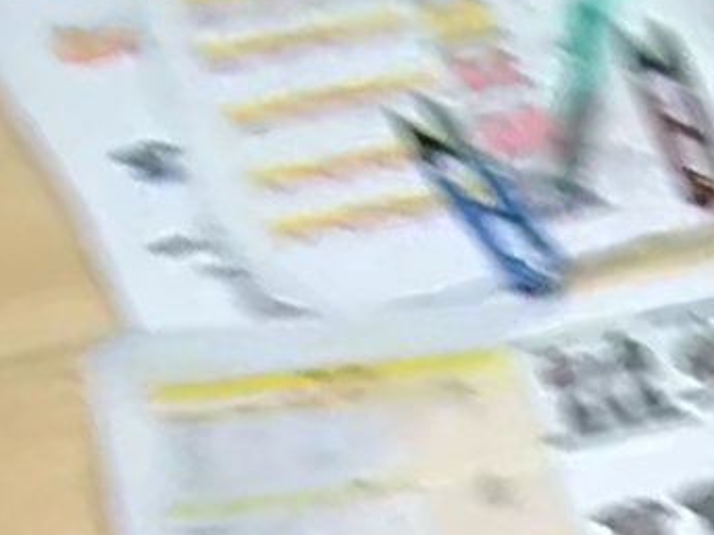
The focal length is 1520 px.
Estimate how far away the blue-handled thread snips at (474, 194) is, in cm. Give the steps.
Endpoints: (411, 97), (559, 287)
Real size ≈ 9.1 cm
Size in pixels = √((559 − 411)² + (287 − 97)²) = 241 px
Depth = focal length × real size / size in pixels = 1520 × 9.1 / 241 = 57.4 cm
